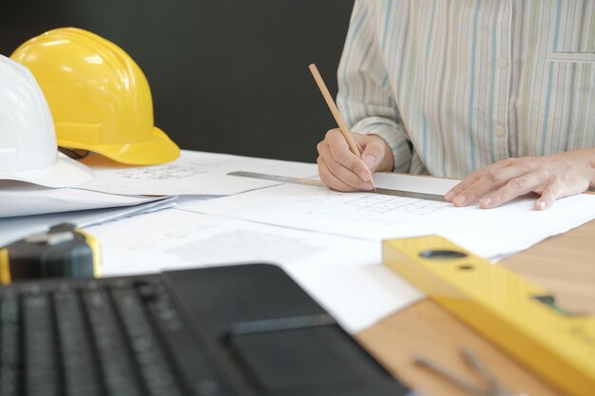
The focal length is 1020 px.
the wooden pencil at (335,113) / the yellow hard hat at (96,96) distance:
0.38 meters
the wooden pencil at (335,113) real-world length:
0.17 meters
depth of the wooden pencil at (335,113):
1.22 meters
